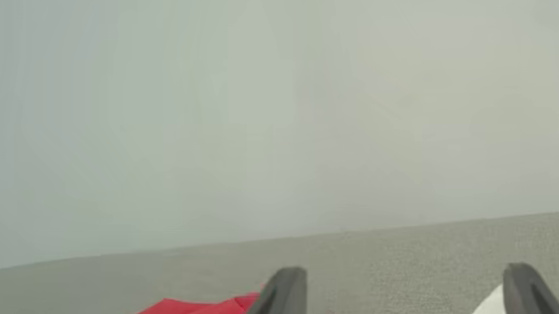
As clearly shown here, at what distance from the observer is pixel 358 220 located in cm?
65.5

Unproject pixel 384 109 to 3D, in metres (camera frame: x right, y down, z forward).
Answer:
(0.124, -0.059, 0.607)

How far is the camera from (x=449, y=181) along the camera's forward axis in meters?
0.59

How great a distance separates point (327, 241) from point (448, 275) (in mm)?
154

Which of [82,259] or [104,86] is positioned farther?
[104,86]

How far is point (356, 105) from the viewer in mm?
620

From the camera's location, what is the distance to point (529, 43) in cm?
52.3

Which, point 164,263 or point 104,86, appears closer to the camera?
point 164,263

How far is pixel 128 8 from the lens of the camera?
2.322 ft

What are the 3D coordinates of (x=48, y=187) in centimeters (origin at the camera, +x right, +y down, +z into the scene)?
(-32.5, 5.1, 84.0)

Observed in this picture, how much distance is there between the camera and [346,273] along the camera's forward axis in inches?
15.28

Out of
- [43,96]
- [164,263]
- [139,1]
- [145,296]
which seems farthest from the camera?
[43,96]

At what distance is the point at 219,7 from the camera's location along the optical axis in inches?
25.97

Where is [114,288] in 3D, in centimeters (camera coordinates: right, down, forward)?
(-14.5, 11.9, 48.5)

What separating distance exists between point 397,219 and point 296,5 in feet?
0.90

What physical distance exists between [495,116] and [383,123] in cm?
13.4

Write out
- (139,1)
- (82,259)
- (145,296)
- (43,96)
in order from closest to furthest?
(145,296)
(82,259)
(139,1)
(43,96)

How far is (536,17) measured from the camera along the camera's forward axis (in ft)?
1.69

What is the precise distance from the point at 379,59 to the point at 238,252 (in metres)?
0.27

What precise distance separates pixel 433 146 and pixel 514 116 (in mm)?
101

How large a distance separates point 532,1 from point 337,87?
0.775 ft

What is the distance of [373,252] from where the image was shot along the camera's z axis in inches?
16.23
